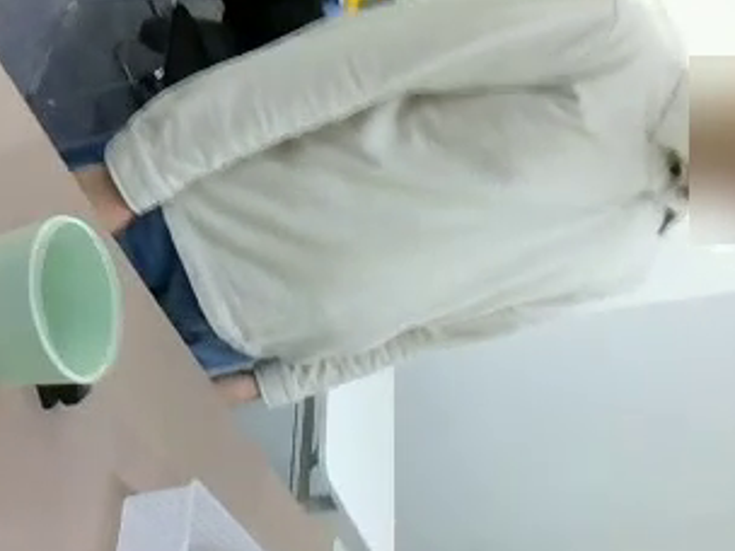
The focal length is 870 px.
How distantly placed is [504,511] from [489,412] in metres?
0.641

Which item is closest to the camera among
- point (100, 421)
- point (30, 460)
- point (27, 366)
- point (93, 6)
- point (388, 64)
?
point (27, 366)

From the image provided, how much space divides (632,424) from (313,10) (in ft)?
5.767

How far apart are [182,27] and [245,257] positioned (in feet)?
5.975

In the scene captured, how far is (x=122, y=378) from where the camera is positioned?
799mm

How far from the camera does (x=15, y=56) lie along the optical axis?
2321 mm

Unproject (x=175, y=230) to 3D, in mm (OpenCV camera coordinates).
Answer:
(-221, -54, 996)

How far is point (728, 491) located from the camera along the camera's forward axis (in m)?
3.132

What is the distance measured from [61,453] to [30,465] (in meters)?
0.049

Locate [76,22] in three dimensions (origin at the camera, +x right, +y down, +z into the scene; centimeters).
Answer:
(-93.9, -85.9, 271.1)

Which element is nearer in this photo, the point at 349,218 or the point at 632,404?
the point at 349,218

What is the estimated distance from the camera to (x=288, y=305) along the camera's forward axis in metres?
1.038

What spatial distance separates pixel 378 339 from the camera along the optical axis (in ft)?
3.577

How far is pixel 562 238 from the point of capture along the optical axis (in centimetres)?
100.3

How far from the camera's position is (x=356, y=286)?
101.7 cm

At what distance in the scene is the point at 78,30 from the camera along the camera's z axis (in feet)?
8.946

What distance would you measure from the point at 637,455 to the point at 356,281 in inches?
93.99

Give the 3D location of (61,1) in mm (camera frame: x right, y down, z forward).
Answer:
(-967, -918, 2641)

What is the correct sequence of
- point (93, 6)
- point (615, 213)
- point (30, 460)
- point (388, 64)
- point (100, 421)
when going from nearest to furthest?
1. point (30, 460)
2. point (100, 421)
3. point (388, 64)
4. point (615, 213)
5. point (93, 6)

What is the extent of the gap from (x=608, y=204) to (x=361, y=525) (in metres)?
1.032

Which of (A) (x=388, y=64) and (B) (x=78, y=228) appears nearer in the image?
(B) (x=78, y=228)

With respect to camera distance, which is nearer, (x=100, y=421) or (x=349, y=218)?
(x=100, y=421)

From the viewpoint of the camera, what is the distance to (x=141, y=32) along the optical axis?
3.074 metres
